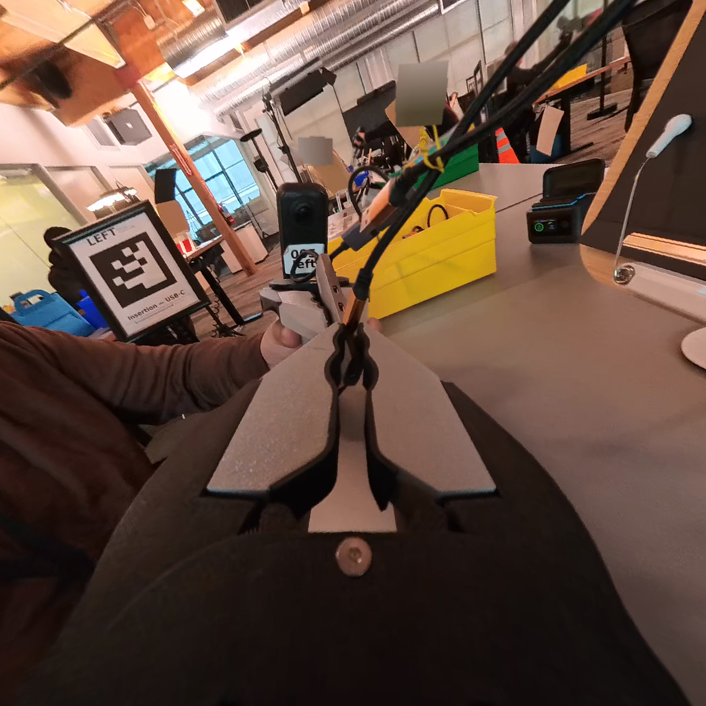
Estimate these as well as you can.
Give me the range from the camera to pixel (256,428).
7.8 cm
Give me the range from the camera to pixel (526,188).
69.9 cm
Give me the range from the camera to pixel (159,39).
336.2 cm
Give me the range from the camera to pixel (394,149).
353.4 cm
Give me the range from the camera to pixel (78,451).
34.0 cm
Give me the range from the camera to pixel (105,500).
33.5 cm
